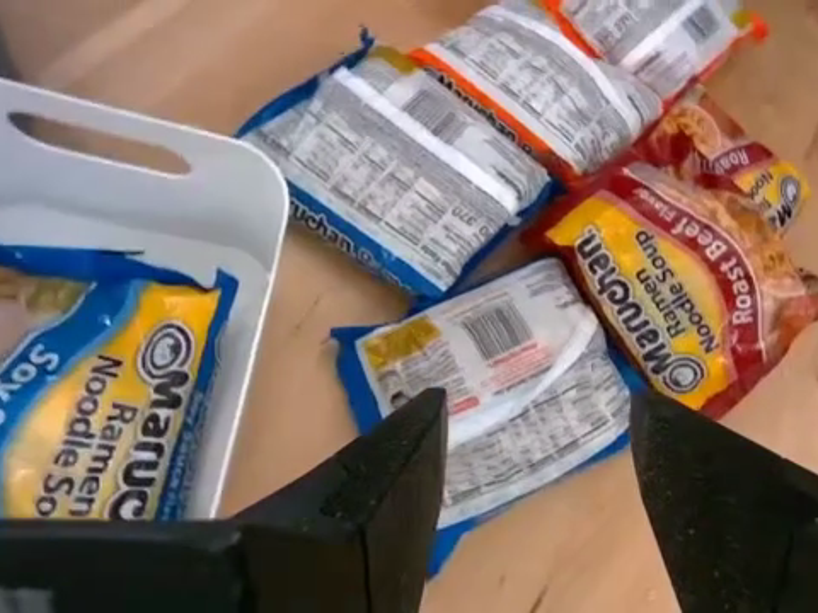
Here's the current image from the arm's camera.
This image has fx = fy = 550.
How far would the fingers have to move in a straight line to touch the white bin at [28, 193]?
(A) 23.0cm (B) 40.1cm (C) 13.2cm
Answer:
(A) 23.0cm
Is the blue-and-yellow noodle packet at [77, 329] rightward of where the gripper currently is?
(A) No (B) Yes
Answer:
(A) No
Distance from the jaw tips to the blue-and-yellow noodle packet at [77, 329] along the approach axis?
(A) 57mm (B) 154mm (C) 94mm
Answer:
(C) 94mm
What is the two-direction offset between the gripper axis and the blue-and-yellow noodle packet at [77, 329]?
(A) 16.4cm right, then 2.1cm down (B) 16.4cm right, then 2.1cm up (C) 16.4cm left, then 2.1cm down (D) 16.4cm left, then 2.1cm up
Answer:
(C) 16.4cm left, then 2.1cm down
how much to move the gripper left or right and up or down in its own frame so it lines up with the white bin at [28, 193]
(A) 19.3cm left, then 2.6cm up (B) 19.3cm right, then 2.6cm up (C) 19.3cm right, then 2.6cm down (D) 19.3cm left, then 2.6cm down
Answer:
(A) 19.3cm left, then 2.6cm up
